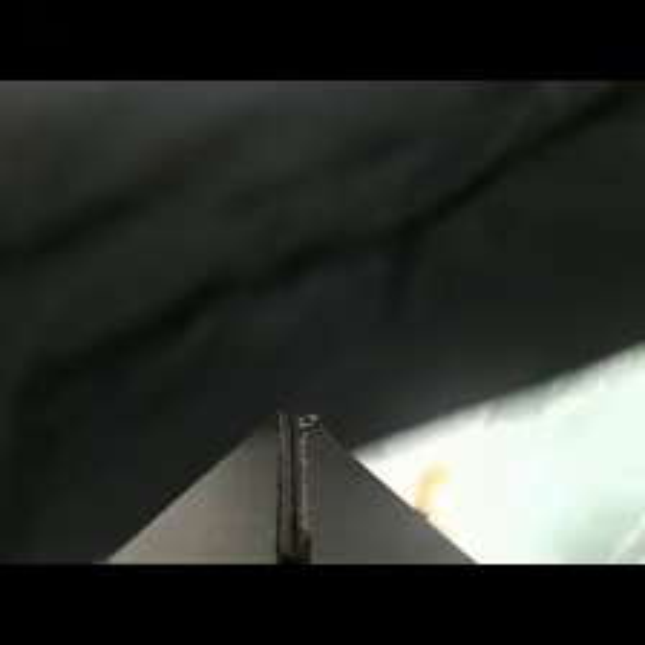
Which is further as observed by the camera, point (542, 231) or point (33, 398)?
point (542, 231)

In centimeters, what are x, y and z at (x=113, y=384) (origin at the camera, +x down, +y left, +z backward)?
(2.0, 7.5, -27.7)

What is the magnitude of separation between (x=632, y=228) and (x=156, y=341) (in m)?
0.356

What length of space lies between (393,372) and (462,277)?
75 millimetres

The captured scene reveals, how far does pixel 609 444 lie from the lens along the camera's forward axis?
447 mm

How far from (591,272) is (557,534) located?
169mm

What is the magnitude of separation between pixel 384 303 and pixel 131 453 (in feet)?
0.493

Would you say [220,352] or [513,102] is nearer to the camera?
[220,352]

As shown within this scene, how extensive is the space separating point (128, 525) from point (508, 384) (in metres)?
0.231

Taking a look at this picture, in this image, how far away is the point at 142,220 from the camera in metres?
0.288

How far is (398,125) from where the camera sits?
372 millimetres

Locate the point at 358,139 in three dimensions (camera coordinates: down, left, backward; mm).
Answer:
(-100, -30, -355)

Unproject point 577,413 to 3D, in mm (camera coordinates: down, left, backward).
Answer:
(50, -173, -432)

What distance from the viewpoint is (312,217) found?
13.23 inches

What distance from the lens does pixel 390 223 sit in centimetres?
36.3

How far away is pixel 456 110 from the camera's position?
1.302 ft

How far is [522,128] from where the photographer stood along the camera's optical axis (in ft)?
1.403

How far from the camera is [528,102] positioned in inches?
17.02

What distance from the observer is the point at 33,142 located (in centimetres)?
26.6

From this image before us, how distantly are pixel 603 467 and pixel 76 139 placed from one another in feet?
1.201

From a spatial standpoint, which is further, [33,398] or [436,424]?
[436,424]
